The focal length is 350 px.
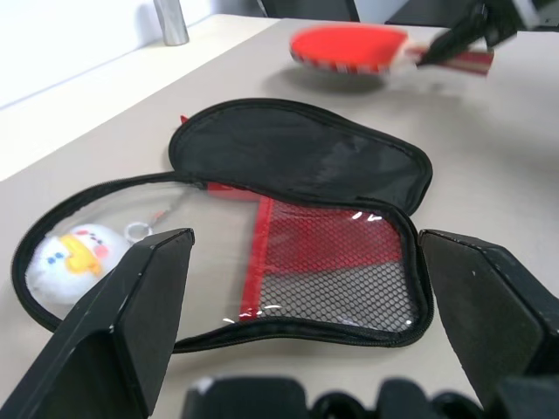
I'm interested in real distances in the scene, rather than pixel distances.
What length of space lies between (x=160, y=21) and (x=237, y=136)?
19.66 inches

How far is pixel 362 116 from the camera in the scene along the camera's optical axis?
416mm

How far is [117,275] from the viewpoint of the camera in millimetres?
69

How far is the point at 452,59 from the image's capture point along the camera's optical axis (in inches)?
15.85

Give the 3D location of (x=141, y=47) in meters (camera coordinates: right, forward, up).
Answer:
(-0.287, 0.717, 0.347)

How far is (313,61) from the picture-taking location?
1.459 ft

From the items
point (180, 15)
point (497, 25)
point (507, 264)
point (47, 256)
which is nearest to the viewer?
point (507, 264)

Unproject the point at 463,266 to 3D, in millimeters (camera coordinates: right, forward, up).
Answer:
(44, 81, -13)

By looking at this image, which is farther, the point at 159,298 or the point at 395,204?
the point at 395,204

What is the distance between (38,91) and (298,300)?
23.79 inches

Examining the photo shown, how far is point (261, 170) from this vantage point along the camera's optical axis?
0.335 metres

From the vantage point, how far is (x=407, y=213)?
0.275m

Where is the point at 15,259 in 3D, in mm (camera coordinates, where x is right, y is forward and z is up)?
(-186, 242, -33)

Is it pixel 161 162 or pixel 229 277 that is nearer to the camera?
pixel 229 277

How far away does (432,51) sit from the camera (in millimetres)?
401

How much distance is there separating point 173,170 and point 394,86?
0.311m

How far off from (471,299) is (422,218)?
8.27 inches

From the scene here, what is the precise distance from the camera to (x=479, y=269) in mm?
74

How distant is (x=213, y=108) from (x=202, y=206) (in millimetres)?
184

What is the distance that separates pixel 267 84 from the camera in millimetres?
509

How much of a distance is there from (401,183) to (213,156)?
18.6cm

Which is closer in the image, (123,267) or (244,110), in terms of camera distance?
(123,267)

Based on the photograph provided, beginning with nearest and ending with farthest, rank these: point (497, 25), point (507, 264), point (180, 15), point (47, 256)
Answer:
point (507, 264) < point (47, 256) < point (497, 25) < point (180, 15)
